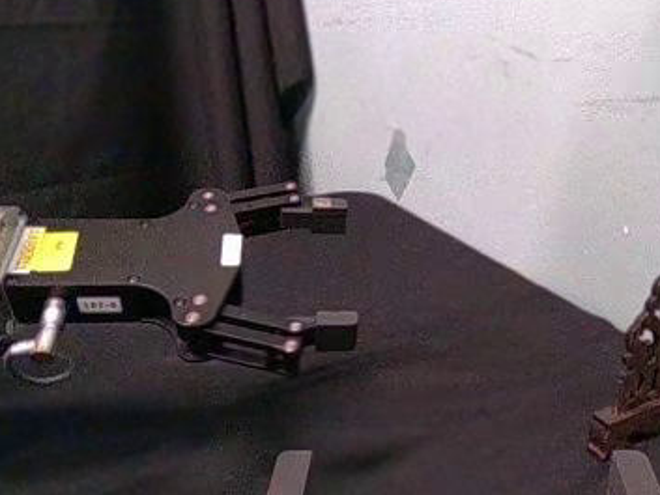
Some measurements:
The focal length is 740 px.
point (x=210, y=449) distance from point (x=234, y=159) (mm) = 599
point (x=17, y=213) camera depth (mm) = 345
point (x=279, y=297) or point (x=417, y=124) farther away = point (x=417, y=124)
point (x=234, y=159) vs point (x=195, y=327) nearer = point (x=195, y=327)
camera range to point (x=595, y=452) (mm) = 379
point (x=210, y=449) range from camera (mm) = 421
